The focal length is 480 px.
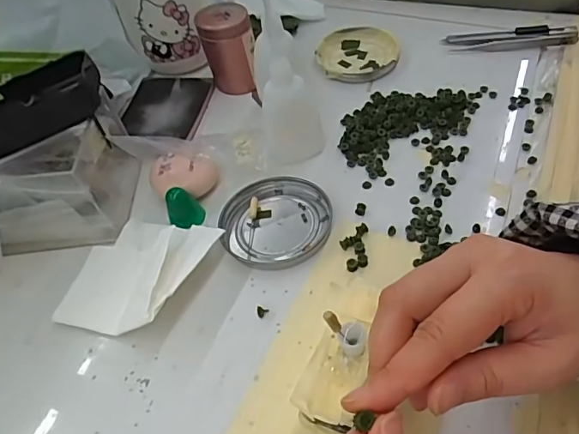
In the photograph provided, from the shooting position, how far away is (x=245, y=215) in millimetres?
369

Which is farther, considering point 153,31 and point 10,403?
point 153,31

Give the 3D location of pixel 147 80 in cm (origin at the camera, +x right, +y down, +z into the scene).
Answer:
(-12.7, -12.7, 49.9)

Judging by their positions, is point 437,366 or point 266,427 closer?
point 437,366

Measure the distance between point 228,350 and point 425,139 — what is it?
22.8 cm

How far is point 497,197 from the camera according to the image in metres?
0.34

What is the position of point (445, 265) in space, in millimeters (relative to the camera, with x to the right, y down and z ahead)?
(66, 20, 196)

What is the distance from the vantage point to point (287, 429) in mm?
267

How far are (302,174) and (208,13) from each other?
0.555 feet

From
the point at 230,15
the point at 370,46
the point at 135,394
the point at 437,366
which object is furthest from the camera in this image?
the point at 370,46

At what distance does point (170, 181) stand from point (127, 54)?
16.8 cm

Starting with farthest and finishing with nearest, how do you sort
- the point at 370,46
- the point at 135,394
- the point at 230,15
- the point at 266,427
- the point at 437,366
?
the point at 370,46, the point at 230,15, the point at 135,394, the point at 266,427, the point at 437,366

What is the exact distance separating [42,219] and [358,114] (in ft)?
0.81

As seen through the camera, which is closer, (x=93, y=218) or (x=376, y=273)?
(x=376, y=273)

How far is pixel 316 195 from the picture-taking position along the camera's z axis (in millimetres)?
369

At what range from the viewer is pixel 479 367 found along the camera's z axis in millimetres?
178

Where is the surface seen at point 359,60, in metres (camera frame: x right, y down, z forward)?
(0.071, -0.151, 0.475)

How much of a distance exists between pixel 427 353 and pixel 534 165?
24.5 cm

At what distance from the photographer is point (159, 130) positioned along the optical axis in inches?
17.35

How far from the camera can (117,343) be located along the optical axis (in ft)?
1.05

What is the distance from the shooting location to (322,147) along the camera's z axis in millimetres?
403

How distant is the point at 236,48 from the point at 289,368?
0.28 m

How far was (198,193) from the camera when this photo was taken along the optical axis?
38.6cm
